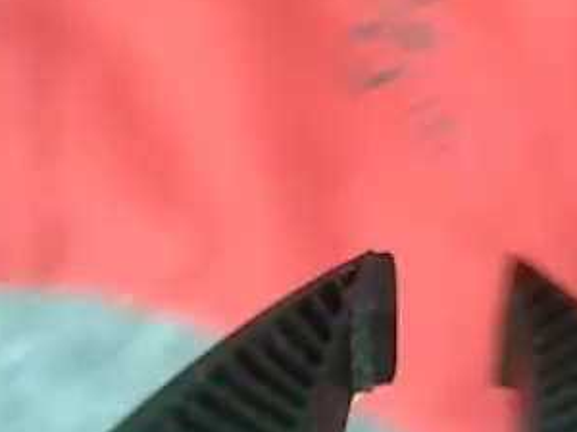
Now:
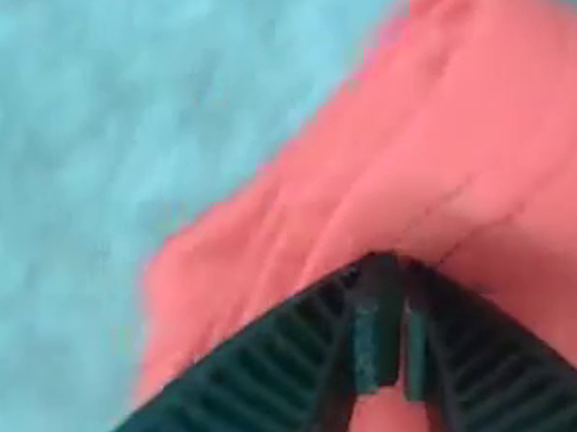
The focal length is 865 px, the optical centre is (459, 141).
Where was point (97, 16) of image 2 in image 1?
out of view
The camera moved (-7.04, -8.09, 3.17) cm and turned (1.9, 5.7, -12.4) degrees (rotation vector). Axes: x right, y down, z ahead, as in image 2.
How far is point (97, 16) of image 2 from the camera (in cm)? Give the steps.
Same point in image 1: out of view, so can't triangulate
Estimated depth ~ 12.4 cm
